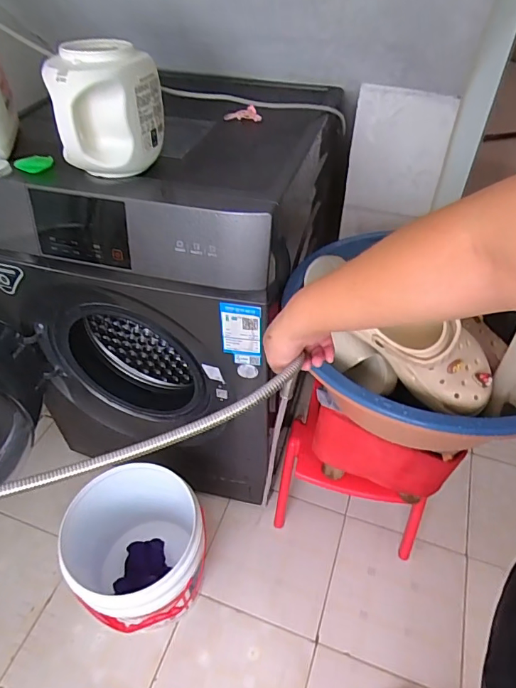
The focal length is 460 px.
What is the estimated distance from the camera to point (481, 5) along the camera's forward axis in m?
0.653

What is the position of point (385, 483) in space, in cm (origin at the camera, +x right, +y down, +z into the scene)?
(24.5, 26.8, 88.6)

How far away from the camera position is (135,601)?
2.642 feet

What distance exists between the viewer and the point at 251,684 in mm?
965

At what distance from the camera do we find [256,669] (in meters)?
0.982

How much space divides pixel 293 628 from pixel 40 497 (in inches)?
29.03

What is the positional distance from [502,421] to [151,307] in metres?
0.547

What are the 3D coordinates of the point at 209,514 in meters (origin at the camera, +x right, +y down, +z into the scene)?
(-0.127, 0.445, 1.202)

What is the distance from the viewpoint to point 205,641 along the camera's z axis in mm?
1015

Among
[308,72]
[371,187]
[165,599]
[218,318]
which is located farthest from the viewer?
[371,187]

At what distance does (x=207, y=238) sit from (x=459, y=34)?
509 mm

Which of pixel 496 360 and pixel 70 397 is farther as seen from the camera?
pixel 70 397

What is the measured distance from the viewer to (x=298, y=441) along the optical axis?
1049mm

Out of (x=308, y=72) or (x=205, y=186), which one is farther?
(x=308, y=72)

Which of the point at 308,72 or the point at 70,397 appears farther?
the point at 70,397

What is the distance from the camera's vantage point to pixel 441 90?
89.3cm

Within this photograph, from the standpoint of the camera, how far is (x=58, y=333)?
0.972 m

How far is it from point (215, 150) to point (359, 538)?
3.154 ft

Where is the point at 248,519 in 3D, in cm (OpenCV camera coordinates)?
(-2.5, 45.3, 118.9)

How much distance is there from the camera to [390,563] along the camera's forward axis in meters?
1.115

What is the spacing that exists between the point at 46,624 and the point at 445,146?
1400 mm

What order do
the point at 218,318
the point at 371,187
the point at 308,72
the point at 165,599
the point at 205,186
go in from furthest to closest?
the point at 371,187, the point at 308,72, the point at 165,599, the point at 218,318, the point at 205,186

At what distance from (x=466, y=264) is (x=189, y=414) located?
2.476 ft
